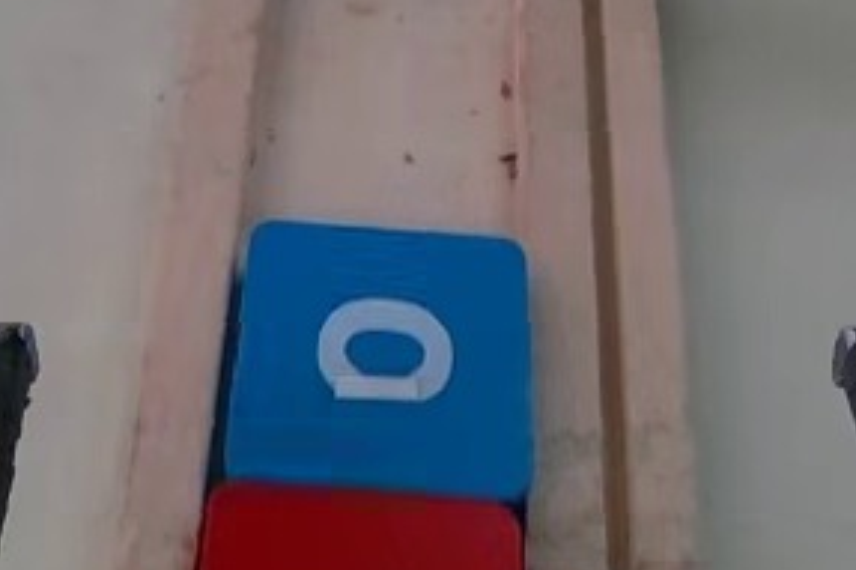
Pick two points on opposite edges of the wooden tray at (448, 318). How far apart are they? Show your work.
Physical span ≈ 5.9 cm
Endpoints: (147, 313), (680, 323)
Apparent span = √((680 - 147)² + (323 - 313)²) = 533 px
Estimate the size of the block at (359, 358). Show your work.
Physical span ≈ 3.0 cm
Endpoints: (238, 348), (529, 372)
Apparent span = √((529 - 238)² + (372 - 348)²) = 292 px
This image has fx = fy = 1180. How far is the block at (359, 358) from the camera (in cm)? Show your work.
Distance from the camera = focal length · physical span / apparent span = 1180 · 3.0 / 292 = 12.1 cm
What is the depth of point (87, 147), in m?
0.142
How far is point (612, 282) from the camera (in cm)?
13.4
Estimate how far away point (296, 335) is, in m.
0.122
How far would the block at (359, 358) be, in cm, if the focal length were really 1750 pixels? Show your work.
Distance from the camera = focal length · physical span / apparent span = 1750 · 3.0 / 292 = 18.0 cm
